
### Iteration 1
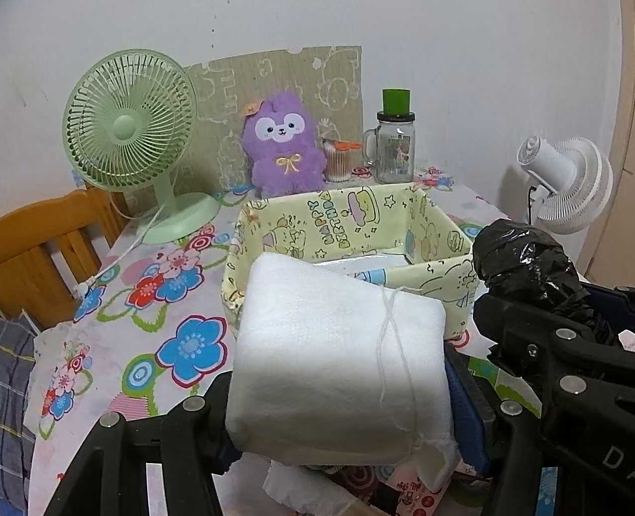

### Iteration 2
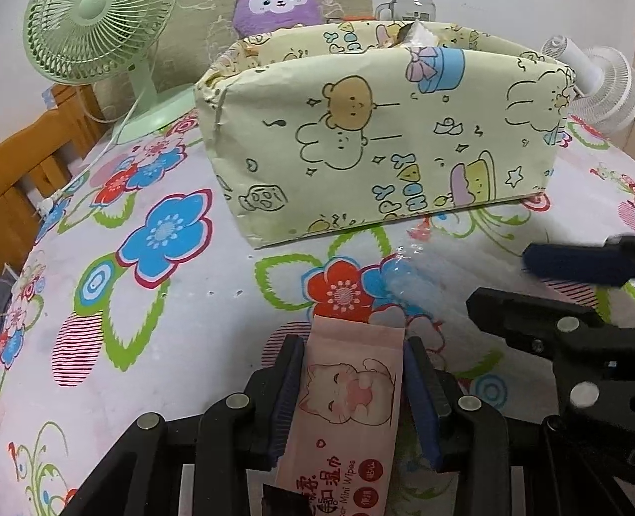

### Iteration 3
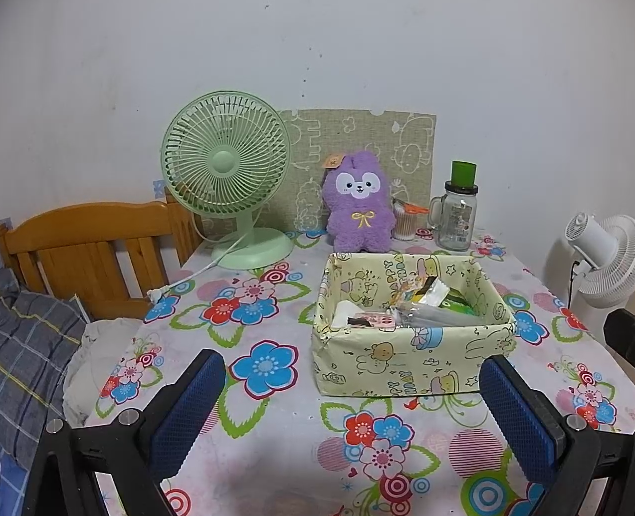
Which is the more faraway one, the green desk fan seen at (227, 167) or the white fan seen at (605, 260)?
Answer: white fan
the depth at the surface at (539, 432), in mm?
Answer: 56
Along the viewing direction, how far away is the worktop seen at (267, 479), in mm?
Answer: 216
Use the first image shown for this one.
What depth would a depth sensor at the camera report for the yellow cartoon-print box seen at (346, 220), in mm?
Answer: 337
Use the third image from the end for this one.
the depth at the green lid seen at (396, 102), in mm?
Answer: 486
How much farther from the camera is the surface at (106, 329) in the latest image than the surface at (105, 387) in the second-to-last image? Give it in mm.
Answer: 422
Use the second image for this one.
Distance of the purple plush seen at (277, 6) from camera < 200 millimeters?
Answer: No
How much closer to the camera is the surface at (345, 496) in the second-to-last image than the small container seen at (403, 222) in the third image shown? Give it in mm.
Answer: 559
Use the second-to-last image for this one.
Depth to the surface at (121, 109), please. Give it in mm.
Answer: 459
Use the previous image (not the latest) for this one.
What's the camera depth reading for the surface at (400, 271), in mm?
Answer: 149
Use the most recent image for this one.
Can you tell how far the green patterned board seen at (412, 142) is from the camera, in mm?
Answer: 637
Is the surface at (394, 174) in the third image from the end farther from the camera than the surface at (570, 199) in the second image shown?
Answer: Yes
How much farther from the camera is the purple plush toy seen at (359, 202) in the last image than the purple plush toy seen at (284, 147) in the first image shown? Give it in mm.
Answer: 76
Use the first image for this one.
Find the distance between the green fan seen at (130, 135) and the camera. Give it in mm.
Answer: 337
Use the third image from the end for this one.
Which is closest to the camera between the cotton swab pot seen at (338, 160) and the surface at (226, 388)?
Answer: surface at (226, 388)
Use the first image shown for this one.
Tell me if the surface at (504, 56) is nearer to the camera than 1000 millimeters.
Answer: Yes
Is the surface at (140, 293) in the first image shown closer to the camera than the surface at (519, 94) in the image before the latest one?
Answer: No
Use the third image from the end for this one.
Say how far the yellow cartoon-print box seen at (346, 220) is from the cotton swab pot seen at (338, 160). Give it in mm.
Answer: 284
